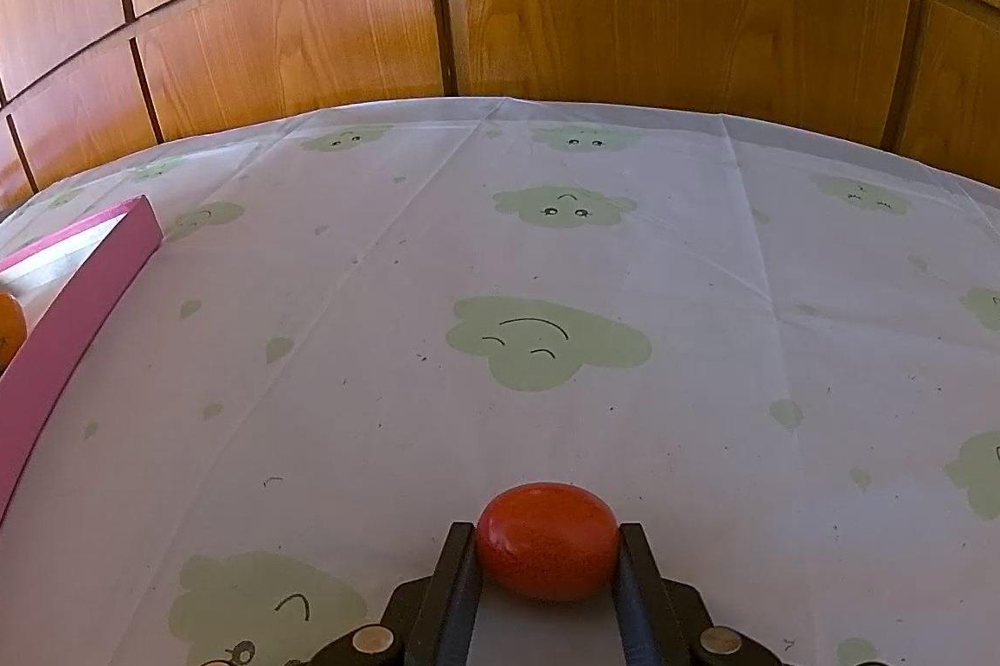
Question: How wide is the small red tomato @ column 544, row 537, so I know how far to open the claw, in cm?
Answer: 3.0 cm

